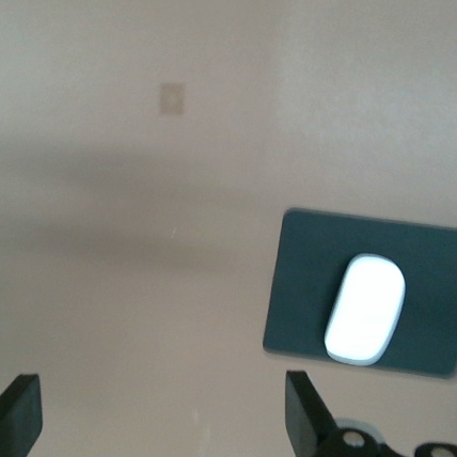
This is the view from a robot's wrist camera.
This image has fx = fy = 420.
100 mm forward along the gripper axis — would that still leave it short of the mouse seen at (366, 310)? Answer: Yes.
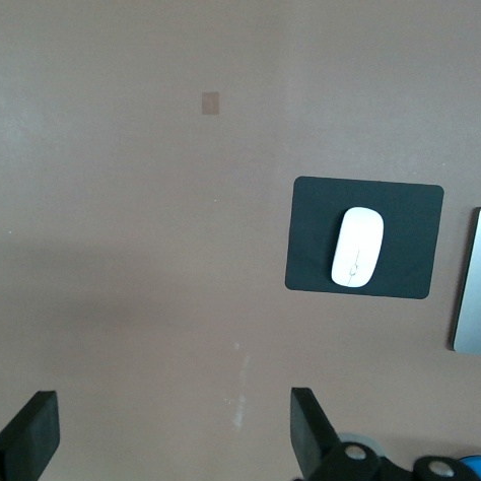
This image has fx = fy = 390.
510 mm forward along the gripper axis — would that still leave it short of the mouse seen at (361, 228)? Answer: No.
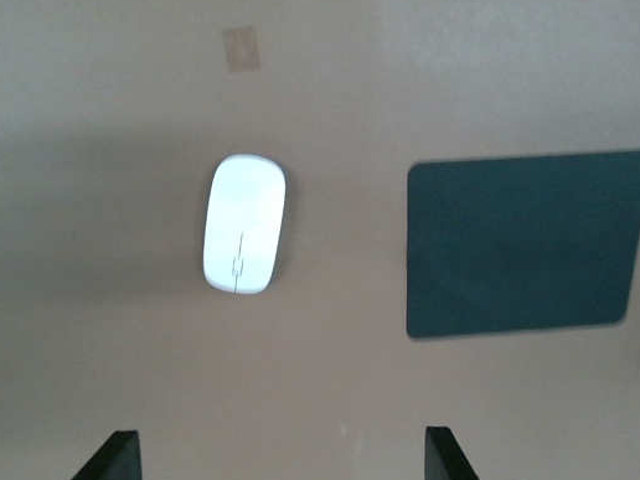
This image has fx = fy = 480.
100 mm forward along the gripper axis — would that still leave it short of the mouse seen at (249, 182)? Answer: Yes.
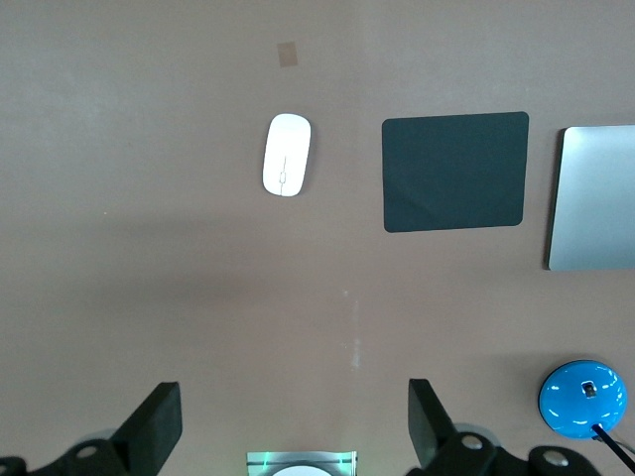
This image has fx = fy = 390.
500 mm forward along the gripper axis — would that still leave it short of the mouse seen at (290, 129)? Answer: No.
